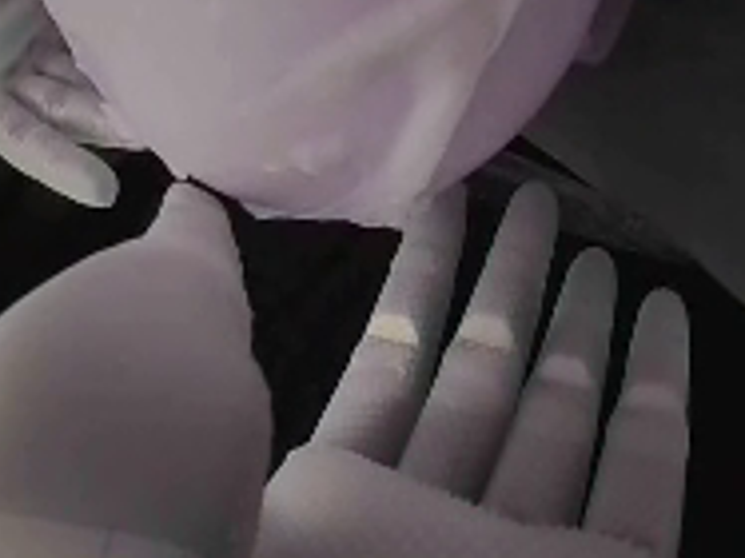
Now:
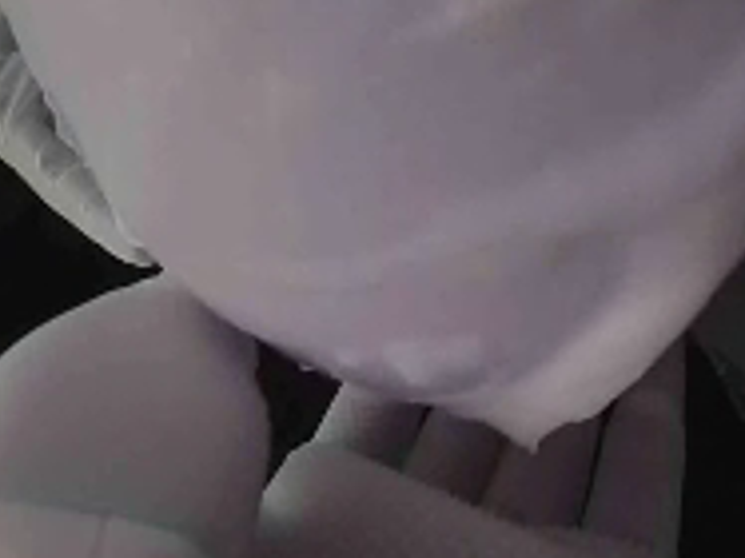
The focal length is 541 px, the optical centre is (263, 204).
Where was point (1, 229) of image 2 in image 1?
out of view
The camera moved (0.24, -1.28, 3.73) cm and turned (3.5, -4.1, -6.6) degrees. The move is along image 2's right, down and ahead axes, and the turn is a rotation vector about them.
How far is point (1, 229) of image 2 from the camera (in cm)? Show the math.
Match in image 1: out of view, so can't triangulate
Estimated depth: about 112.0 cm
